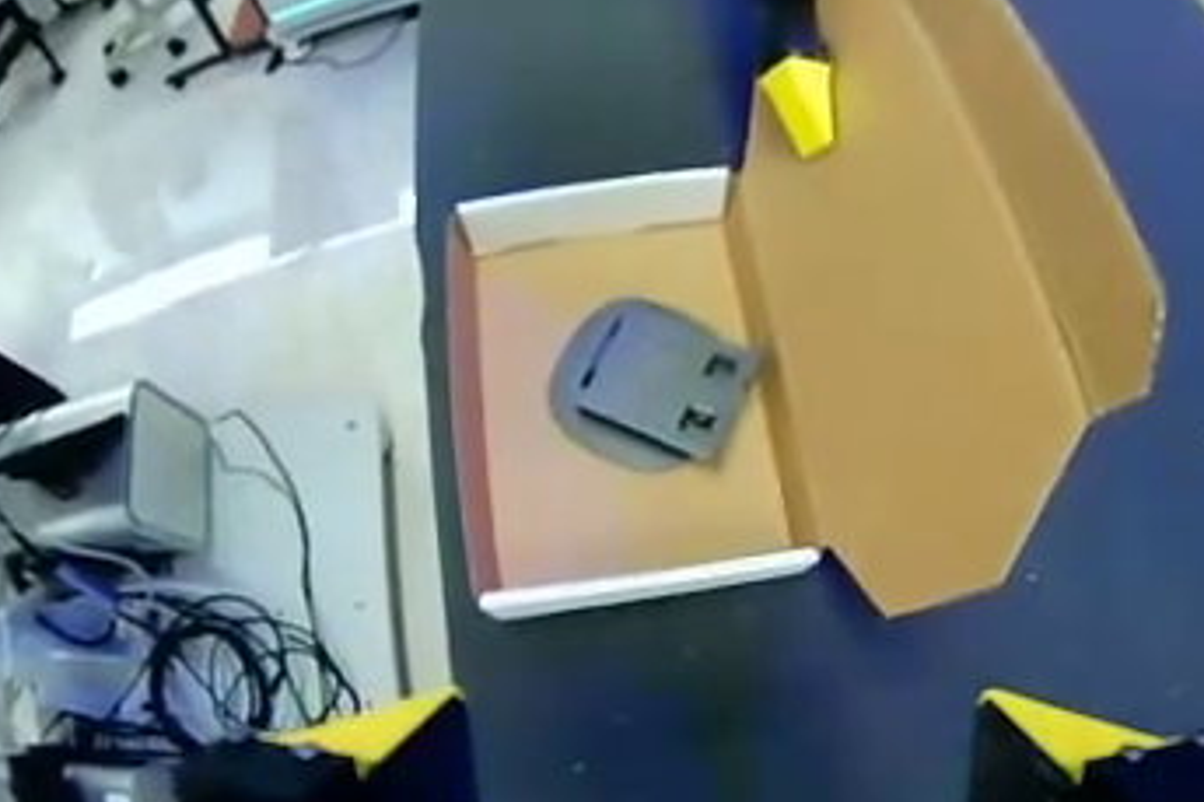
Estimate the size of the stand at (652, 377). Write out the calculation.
Real size ≈ 7.5 cm
Endpoints: (621, 461), (676, 314)
Size in pixels = sqrt((676 - 621)^2 + (461 - 314)^2) = 157 px
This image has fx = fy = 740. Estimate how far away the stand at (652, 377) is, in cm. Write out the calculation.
Distance = focal length * real size / size in pixels = 740 * 7.5 / 157 = 35.4 cm
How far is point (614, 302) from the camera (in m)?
0.368
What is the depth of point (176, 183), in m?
1.317
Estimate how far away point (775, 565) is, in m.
0.297
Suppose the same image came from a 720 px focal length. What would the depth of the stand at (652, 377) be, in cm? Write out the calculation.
Distance = focal length * real size / size in pixels = 720 * 7.5 / 157 = 34.4 cm
